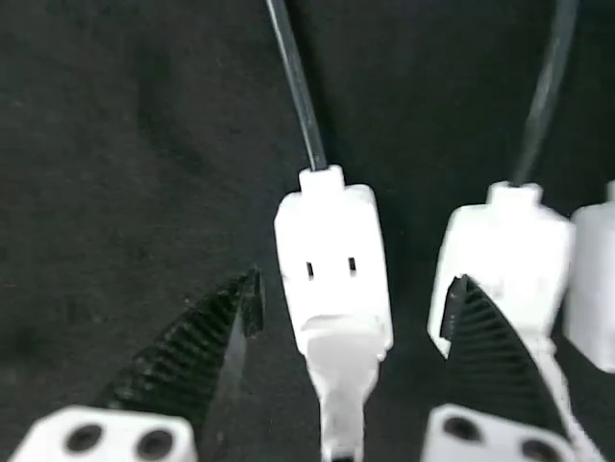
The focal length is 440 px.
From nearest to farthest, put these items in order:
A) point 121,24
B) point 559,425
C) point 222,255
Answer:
point 559,425 → point 121,24 → point 222,255

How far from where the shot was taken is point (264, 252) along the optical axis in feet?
0.450

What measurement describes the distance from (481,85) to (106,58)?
0.098 metres

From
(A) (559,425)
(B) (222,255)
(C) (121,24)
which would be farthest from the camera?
(B) (222,255)

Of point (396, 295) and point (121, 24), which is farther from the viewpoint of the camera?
point (396, 295)

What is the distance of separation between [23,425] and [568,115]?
0.730ft

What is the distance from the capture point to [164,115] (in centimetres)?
12.0

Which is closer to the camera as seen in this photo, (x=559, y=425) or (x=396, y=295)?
(x=559, y=425)

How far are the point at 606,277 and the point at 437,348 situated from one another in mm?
55

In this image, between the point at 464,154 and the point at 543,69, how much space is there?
0.028 meters

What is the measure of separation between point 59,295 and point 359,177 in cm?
10.8

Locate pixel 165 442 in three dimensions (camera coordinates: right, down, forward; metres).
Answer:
(-0.023, 0.036, 0.073)

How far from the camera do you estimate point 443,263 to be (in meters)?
0.133

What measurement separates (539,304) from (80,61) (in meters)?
0.138

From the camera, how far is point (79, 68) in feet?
0.379

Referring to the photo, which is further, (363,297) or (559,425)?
(363,297)

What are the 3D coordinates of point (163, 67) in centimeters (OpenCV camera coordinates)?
(-3.6, -4.1, 11.6)

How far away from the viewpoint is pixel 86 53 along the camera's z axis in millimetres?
114

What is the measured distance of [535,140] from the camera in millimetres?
120

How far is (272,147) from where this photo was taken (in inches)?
4.80

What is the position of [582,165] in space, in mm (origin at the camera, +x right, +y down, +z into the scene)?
(78, -16, 122)

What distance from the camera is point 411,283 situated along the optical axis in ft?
0.459

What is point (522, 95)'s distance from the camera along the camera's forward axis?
0.114 m
